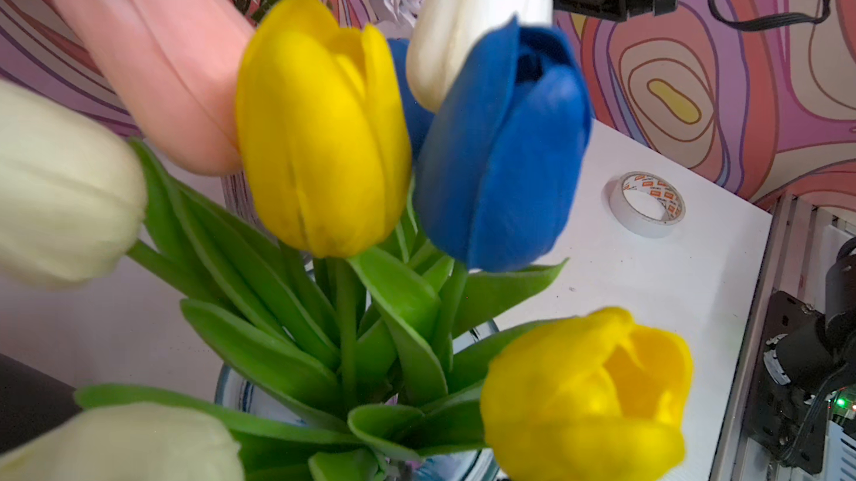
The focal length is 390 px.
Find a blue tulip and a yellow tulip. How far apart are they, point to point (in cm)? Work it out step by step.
Blue tulip: at (498, 163), depth ≈ 6.2 cm
Yellow tulip: at (584, 393), depth ≈ 6.1 cm
Offset across the image ≈ 3.6 cm
Depth offset = 6.2 - 6.1 = 0.1 cm
Distance = √(offset across the image² + depth offset²) = √(3.6² + 0.1²) = 3.6 cm
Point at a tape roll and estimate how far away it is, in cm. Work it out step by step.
Position in the image: (631, 193)
Edges: (614, 184), (676, 223)
Size in the image = √((676 - 614)² + (223 - 184)²) = 73 px
Physical size ≈ 9.1 cm
Distance = focal length · physical size / size in the image = 390 · 9.1 / 73 = 48.6 cm
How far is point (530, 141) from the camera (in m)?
0.061
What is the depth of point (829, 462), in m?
0.377
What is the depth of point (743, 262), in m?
0.509
